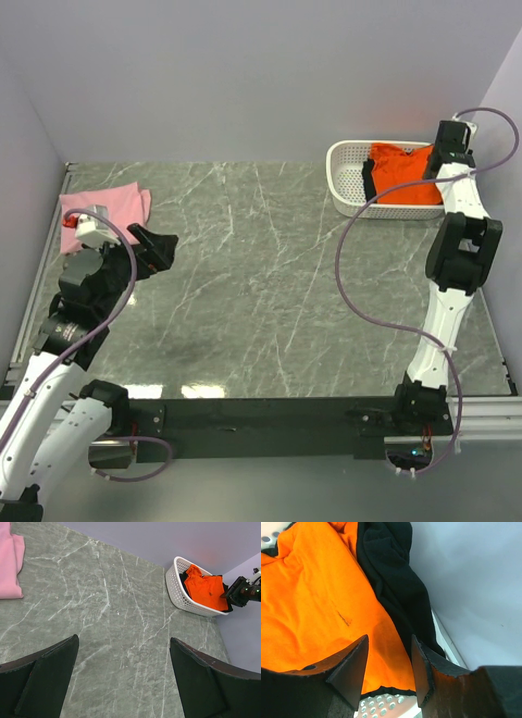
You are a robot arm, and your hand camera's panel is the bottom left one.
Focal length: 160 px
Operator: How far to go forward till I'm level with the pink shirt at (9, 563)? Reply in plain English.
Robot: Along where the gripper points, the separation between its tips and the pink shirt at (9, 563) is 0.231 m.
